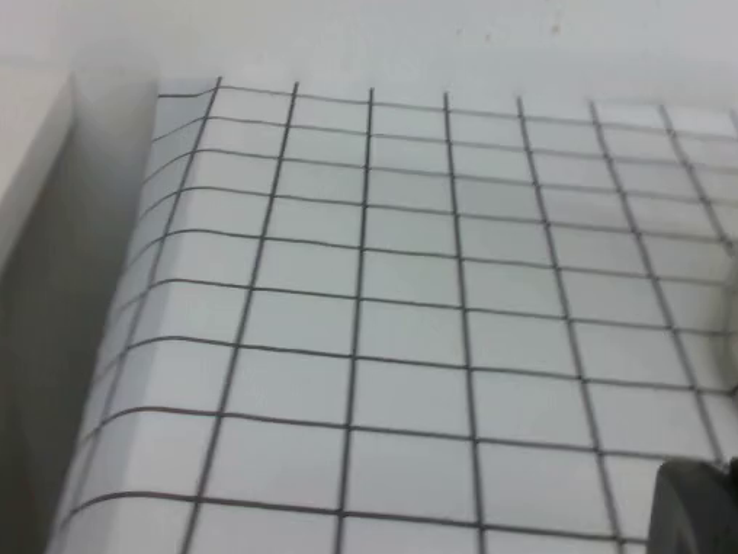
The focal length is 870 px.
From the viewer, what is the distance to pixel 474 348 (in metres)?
0.373

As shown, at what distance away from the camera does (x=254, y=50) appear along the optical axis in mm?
534

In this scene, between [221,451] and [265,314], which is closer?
[221,451]

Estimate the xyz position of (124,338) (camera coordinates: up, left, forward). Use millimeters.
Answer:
(-25, 100, 359)

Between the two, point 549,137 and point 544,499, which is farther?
point 549,137

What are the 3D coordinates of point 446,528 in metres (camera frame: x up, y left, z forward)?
(-0.085, -0.026, 0.295)

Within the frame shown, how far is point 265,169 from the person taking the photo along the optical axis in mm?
465

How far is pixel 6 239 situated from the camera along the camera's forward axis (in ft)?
1.392

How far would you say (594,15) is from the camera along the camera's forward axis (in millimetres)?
537

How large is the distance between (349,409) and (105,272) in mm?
343

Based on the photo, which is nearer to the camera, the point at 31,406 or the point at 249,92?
the point at 249,92

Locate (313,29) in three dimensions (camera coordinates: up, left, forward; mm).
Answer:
(147, 33, 529)

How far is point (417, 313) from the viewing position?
15.20 inches

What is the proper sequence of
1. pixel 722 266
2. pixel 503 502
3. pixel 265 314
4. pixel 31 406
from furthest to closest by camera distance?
pixel 31 406
pixel 722 266
pixel 265 314
pixel 503 502

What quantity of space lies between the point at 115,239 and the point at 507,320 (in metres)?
0.323

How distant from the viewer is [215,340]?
13.87 inches

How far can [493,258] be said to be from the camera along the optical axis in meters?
0.429

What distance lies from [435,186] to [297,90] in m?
0.123

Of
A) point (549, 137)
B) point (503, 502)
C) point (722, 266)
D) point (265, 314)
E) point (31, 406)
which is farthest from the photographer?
point (31, 406)

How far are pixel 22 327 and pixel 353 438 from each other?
0.408 metres

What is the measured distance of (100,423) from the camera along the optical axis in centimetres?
32.1

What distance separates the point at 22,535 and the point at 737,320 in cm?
60.3

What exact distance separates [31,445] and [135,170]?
27.6cm
